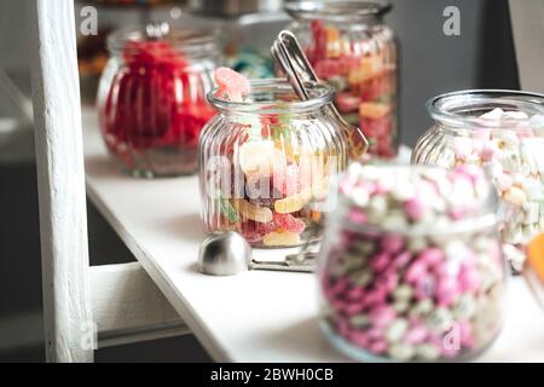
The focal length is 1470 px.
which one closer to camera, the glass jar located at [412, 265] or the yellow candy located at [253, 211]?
The glass jar
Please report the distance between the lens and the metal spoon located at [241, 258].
87.2 cm
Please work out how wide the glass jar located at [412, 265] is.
9.3 cm
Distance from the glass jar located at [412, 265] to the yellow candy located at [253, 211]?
19.5 cm
